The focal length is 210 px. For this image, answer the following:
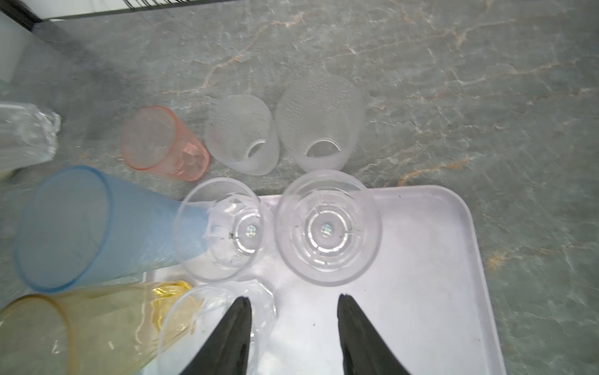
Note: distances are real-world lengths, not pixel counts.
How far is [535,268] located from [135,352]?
0.37 m

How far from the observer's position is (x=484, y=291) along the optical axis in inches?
7.80

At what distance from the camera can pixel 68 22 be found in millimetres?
451

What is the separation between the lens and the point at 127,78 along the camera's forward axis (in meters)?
0.38

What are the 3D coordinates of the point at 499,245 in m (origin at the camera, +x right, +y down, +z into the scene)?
(0.214, 0.057, 0.216)

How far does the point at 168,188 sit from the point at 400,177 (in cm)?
31.7

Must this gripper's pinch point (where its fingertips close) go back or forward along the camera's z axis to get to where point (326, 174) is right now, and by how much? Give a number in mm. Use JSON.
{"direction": "forward", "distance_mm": 82}

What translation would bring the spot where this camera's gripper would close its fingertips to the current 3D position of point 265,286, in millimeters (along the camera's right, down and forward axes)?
(-31, 60, 153)

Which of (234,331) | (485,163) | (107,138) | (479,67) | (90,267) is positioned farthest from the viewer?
(107,138)

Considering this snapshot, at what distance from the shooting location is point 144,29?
0.40 meters

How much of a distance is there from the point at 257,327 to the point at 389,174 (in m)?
0.23

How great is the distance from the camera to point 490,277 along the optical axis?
21.1 cm

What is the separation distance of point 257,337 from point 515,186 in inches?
12.68

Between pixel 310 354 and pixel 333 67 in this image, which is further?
pixel 333 67

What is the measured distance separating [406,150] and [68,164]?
53.1 cm

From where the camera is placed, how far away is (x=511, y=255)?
0.696 ft

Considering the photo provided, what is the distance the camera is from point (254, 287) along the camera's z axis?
0.820ft

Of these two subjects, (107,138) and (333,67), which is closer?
(333,67)

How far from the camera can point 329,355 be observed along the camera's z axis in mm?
219

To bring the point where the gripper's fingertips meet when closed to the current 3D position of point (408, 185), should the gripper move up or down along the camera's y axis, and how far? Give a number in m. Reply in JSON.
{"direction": "up", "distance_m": 0.051}

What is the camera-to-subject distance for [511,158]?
0.764 feet

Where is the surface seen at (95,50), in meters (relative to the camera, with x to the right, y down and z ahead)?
(-0.387, -0.251, 0.412)

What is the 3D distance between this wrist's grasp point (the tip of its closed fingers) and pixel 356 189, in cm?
10.4

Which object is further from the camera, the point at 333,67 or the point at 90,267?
the point at 333,67

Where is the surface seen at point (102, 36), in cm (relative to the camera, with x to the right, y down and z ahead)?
(-37.8, -28.0, 41.8)

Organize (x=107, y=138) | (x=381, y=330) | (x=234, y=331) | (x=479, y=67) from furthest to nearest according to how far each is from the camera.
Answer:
(x=107, y=138)
(x=479, y=67)
(x=381, y=330)
(x=234, y=331)

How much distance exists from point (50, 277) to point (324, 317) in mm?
232
